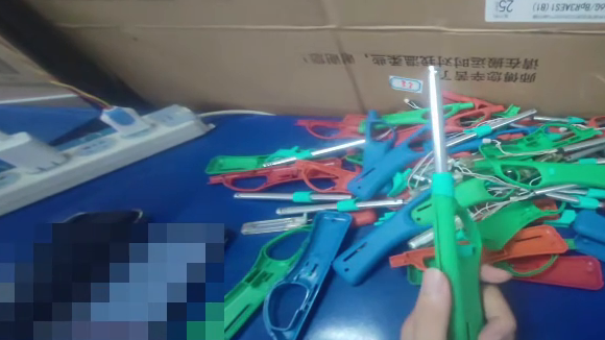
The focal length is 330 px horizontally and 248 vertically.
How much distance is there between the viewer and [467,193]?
305 mm

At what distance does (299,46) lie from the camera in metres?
0.429

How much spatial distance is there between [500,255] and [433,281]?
0.331ft

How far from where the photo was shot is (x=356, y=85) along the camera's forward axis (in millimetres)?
452

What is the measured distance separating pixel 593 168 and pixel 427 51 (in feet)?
0.829

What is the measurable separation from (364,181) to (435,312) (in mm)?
192

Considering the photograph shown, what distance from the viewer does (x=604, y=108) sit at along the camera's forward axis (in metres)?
0.311

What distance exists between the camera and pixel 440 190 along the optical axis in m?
0.208

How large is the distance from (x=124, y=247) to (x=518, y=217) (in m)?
0.347

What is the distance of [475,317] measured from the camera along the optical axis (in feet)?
0.627

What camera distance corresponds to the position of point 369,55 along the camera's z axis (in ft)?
1.304

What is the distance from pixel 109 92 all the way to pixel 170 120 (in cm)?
19.3

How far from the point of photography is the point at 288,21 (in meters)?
0.401

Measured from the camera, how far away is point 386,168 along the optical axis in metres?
0.354

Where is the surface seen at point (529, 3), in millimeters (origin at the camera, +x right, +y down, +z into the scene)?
(197, -209, 248)

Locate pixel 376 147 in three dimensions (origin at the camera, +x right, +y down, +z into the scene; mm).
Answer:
(77, -32, 384)

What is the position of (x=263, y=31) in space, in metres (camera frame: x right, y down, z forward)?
(-0.044, -0.213, 0.432)
